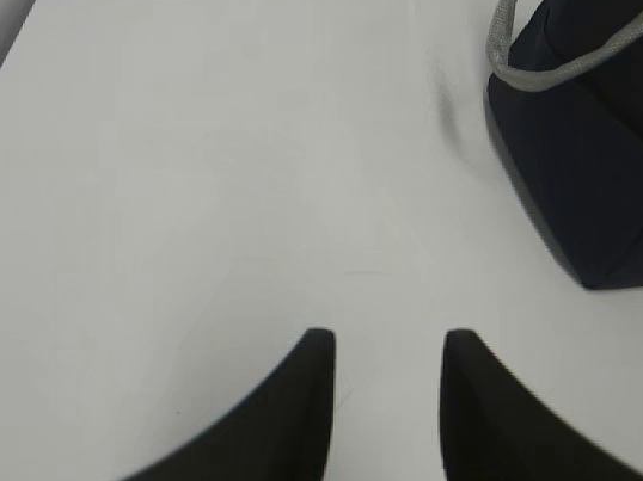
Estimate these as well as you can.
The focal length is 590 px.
For the tool tip to get to the bag at (628,90), move it 6in right, 1in up and 10in forward.
